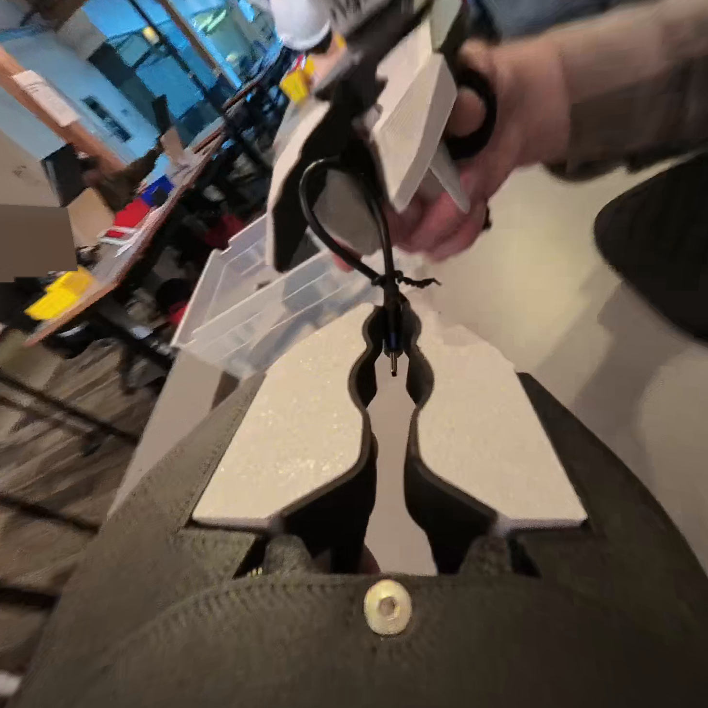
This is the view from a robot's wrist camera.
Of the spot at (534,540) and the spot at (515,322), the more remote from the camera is the spot at (515,322).
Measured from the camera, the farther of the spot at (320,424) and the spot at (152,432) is the spot at (152,432).
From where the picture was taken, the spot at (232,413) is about 8.6 centimetres away.
